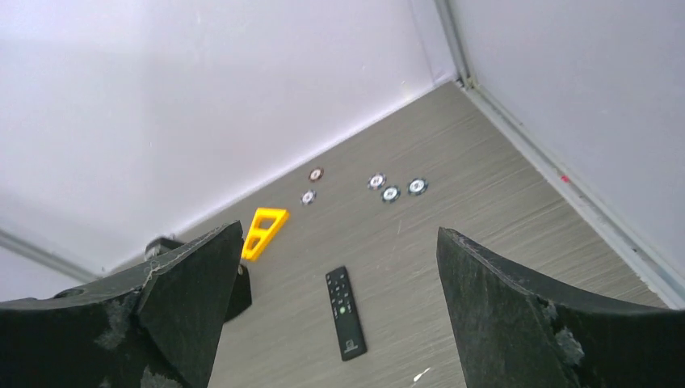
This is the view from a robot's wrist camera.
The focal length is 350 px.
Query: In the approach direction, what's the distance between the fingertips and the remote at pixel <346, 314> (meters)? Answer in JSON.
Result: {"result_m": 0.121}
